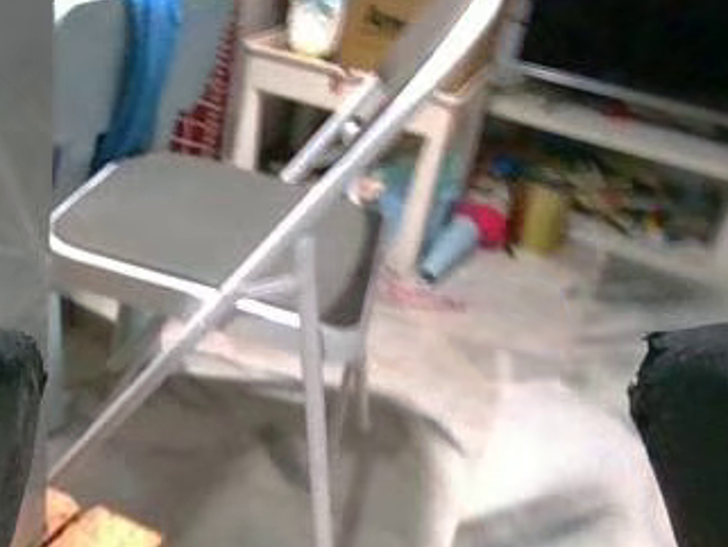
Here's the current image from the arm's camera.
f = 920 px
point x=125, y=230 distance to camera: 1020 mm
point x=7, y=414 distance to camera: 85 mm
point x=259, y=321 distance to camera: 956 mm
